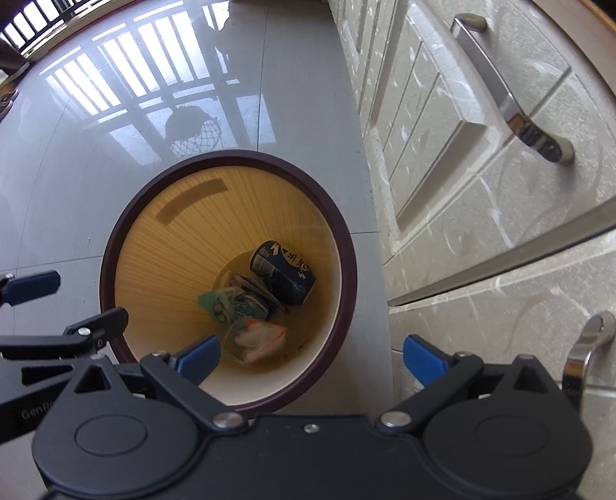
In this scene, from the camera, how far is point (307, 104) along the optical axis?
57.7 cm

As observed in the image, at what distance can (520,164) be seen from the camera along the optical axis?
109 millimetres

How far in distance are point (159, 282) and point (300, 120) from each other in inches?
17.64

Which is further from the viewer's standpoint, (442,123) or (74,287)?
(74,287)

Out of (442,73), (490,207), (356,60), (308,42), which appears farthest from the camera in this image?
(308,42)

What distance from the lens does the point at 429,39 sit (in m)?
0.166

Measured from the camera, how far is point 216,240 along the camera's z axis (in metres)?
0.403

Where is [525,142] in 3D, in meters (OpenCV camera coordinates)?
(0.083, -0.049, 0.083)

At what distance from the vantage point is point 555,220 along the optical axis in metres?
0.090

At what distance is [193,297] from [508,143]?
0.426 m

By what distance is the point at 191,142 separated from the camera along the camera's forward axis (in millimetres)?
561

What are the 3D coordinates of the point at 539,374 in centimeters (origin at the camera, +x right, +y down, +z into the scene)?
(7.1, 3.4, 6.6)

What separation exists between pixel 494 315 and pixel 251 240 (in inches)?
14.70

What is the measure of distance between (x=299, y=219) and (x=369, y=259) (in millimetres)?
209

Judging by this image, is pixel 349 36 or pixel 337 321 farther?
pixel 349 36

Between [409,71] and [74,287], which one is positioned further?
[74,287]

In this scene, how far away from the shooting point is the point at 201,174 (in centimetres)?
26.7

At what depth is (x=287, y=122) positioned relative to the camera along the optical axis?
56.6cm

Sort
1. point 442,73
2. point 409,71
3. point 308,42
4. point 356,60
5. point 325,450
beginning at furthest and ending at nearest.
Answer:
point 308,42 → point 356,60 → point 409,71 → point 442,73 → point 325,450

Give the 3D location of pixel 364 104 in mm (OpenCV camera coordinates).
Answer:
(83, -279, 431)

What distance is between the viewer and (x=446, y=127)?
0.588 ft

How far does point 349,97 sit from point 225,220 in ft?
1.446

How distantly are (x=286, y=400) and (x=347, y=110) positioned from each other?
1.945 ft
